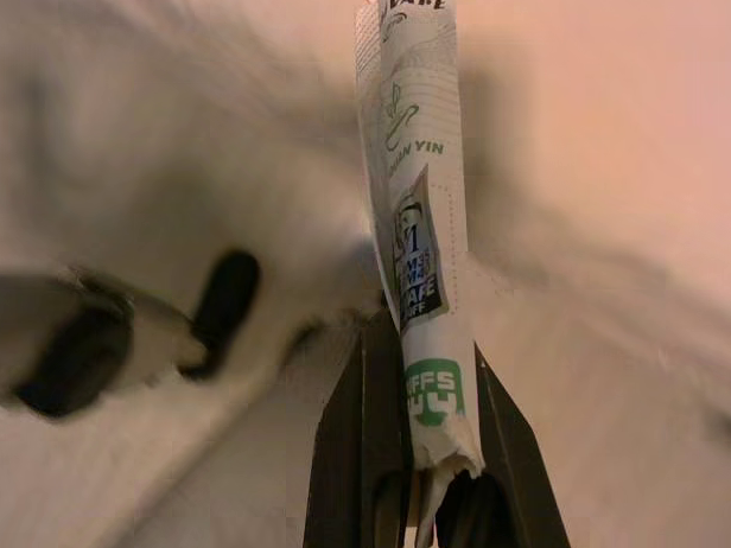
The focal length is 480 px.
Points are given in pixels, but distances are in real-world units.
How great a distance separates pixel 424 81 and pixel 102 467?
0.732 metres

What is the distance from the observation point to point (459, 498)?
0.219 feet

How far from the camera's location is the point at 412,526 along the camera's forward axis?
68 millimetres

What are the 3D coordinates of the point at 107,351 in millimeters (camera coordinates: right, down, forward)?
(-195, 58, 361)

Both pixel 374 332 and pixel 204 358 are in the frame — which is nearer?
pixel 374 332

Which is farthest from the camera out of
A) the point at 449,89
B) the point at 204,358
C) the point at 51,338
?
the point at 204,358

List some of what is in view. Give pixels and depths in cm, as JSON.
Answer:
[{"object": "white wrapper", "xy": [419, 211], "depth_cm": 7.9}]

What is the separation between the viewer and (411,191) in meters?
0.081

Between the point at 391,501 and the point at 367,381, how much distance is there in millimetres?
17

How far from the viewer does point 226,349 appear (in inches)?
25.09

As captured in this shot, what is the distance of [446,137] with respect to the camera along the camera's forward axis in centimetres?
8.5

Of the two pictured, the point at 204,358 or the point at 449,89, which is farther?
the point at 204,358

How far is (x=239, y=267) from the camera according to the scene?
25.12 inches

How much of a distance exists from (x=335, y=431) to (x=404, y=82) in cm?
6.4

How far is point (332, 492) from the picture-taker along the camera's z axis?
6.4 cm

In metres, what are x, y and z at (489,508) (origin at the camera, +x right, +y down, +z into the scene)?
(0.017, 0.031, 0.065)

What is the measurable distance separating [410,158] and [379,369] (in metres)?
0.036

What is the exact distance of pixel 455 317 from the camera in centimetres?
7.1
